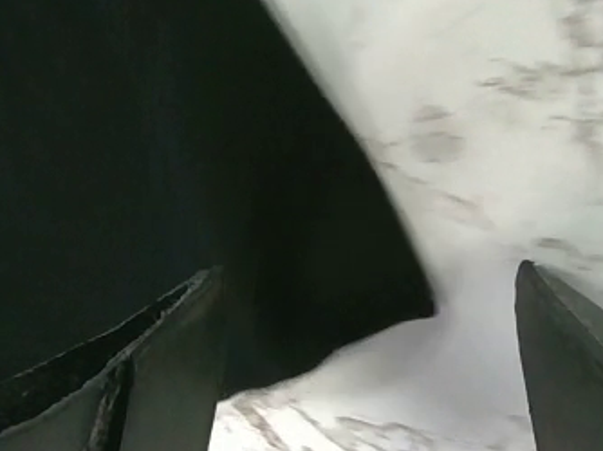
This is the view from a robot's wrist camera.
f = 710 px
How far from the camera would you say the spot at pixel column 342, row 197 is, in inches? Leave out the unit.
6.8

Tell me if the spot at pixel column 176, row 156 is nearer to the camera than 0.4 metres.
yes

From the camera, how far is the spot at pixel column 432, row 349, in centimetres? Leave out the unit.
17.5

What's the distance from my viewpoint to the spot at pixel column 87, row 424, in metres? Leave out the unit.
0.081

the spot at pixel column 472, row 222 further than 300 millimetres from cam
no

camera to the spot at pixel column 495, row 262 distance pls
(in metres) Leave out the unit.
0.152

